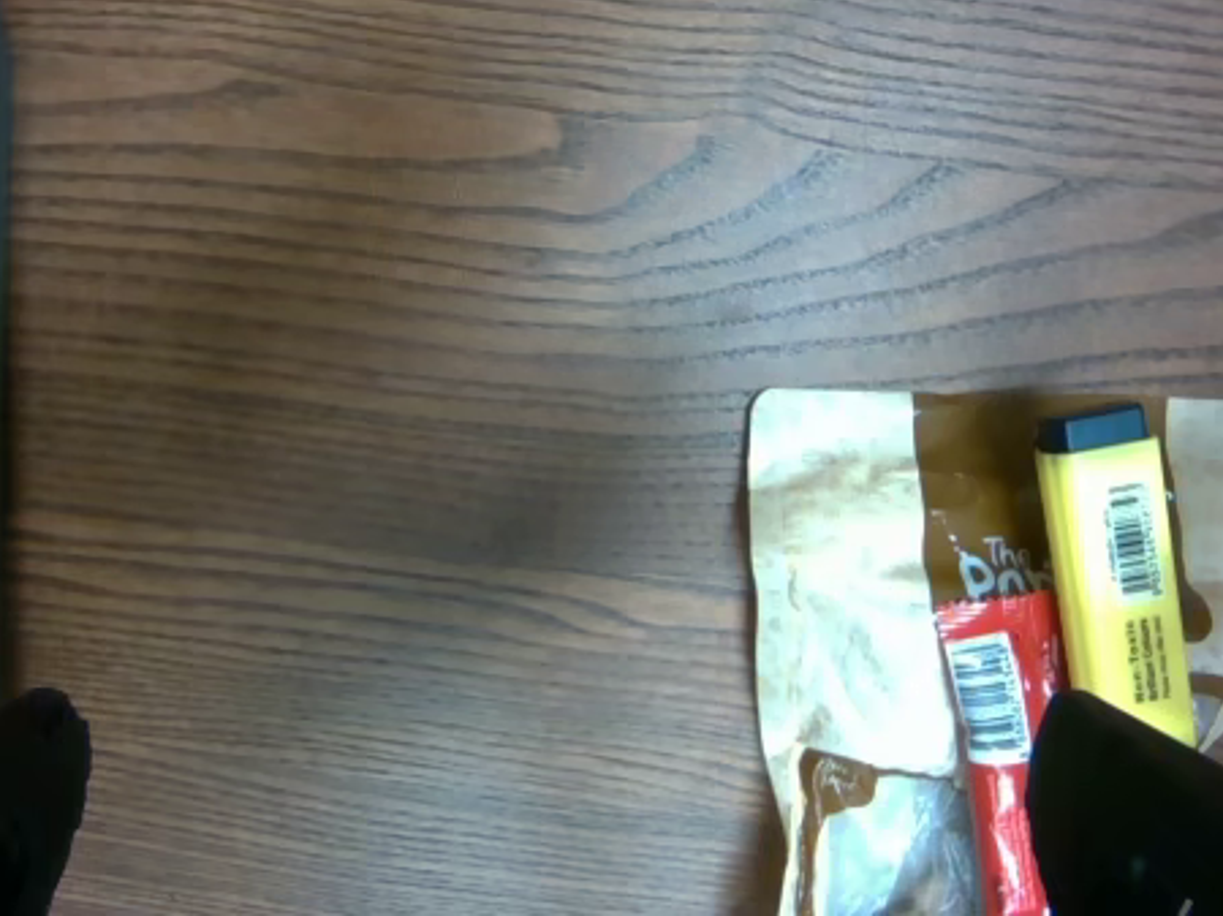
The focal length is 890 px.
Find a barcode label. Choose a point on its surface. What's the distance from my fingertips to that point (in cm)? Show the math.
Where the fingertips would meet: pixel (531, 741), depth: about 9.5 cm
Barcode label: pixel (1129, 517), depth: about 20.3 cm
Ahead = object depth - fingertip depth = 20.3 - 9.5 = 10.8 cm
Right of the fingertips: about 13.7 cm
Down from the fingertips: about -1.3 cm
Straight-line distance = sqrt(ahead^2 + right^2 + down^2) = sqrt(10.8^2 + 13.7^2 + (-1.3)^2) = 17.5 cm
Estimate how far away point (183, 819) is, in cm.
26.8
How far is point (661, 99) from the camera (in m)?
0.227
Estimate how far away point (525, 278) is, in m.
0.236
